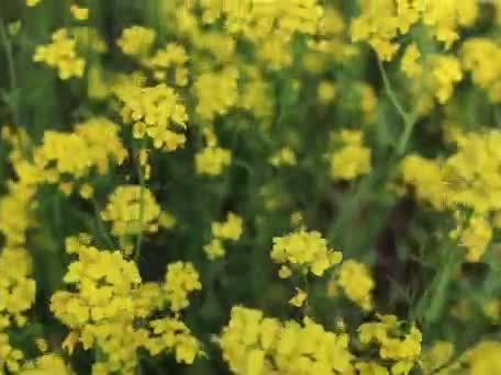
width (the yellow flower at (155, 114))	4.9 centimeters.
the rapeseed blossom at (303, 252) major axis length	4.3 centimeters.
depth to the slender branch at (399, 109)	111.5 centimeters.
